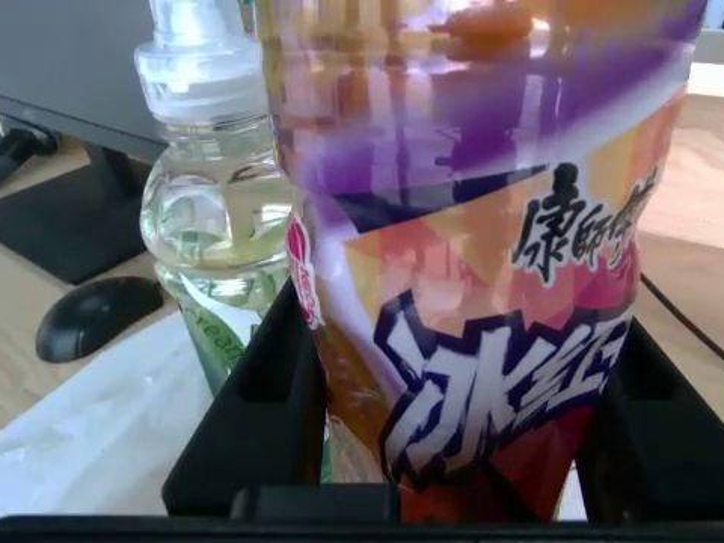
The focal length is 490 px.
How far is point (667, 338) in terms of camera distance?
342 millimetres

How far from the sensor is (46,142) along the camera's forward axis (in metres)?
0.661

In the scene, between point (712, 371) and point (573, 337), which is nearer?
point (573, 337)

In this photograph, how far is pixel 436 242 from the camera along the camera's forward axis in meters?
0.062

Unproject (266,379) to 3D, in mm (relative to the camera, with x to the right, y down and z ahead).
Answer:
(-16, 19, 88)

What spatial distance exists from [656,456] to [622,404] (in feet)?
0.034

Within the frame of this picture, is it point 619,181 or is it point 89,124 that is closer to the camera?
point 619,181

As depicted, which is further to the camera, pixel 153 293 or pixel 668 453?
pixel 153 293

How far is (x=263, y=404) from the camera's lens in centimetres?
8.0

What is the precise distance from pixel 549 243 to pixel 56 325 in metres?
0.368

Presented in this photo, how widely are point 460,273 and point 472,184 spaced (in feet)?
0.039

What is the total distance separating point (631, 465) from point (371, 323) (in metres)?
0.042

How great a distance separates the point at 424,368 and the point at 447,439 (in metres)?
0.015

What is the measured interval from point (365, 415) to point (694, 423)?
51mm

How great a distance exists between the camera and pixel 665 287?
0.384 meters

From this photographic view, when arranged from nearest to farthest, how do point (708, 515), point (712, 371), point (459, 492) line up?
1. point (708, 515)
2. point (459, 492)
3. point (712, 371)

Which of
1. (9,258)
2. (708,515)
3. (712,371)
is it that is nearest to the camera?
(708,515)

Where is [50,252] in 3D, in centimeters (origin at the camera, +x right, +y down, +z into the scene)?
(-26.4, -1.6, 44.3)

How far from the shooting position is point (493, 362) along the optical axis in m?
0.069

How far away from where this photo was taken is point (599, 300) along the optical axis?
68mm

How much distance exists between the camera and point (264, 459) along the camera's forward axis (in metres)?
0.070

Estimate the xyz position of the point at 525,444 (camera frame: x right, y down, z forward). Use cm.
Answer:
(2.7, 2.8, 7.8)

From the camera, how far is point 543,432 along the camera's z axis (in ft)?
0.256
